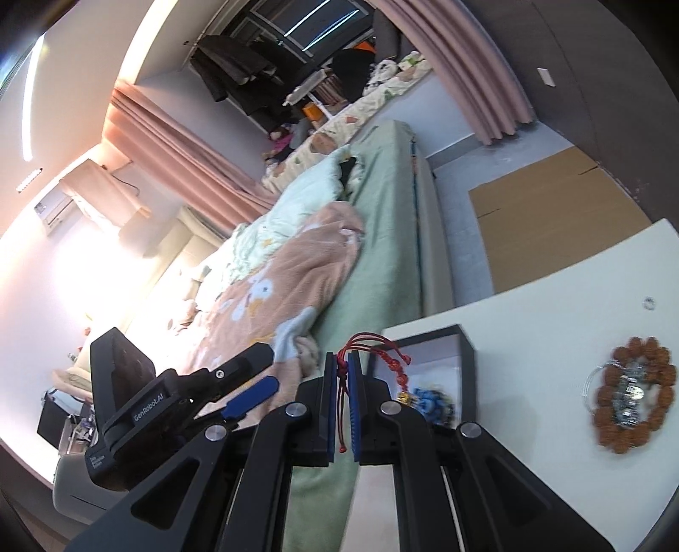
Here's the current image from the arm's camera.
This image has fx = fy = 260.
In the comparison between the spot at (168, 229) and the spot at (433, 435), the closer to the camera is the spot at (433, 435).
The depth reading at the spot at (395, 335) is 34.9 centimeters.
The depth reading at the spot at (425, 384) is 26.8 centimeters.
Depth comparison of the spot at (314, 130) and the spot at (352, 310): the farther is the spot at (314, 130).
